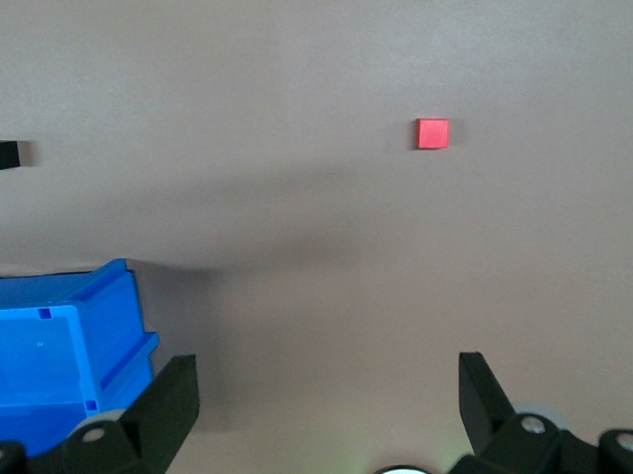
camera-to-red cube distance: 538 mm
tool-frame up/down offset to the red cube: up by 100 mm
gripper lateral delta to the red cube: right by 105 mm
